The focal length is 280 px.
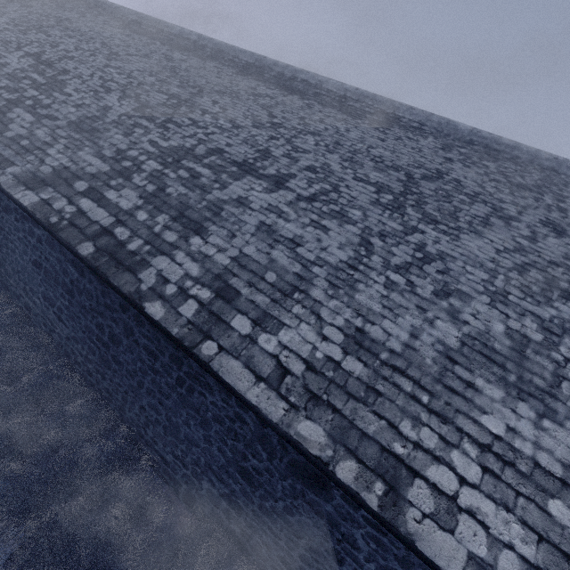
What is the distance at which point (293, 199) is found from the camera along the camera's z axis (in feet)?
20.4

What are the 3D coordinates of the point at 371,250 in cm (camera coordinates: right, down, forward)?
(165, -65, 540)

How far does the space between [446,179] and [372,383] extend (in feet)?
17.8

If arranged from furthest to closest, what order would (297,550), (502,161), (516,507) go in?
(502,161) → (297,550) → (516,507)

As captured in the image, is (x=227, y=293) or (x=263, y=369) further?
(x=227, y=293)

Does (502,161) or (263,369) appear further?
(502,161)

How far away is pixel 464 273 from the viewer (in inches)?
203

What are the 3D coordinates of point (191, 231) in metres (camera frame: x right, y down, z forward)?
(-1.85, -1.06, 5.61)

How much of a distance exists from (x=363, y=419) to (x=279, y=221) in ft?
12.6

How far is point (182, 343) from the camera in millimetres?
4363

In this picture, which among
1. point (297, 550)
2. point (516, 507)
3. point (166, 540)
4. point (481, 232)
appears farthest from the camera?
point (481, 232)

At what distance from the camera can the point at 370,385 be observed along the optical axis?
161 inches

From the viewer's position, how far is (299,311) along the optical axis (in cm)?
470

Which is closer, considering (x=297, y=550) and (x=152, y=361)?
(x=297, y=550)

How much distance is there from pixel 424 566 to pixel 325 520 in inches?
47.4

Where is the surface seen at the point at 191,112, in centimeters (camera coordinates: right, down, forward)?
(-272, -504, 834)

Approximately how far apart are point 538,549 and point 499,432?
1.15m

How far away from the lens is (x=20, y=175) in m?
6.44

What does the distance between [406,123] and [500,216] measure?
4.08 meters

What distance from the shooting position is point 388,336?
177 inches

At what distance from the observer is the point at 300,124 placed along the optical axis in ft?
26.7

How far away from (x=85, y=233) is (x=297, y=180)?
14.9 ft

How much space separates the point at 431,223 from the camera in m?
5.88
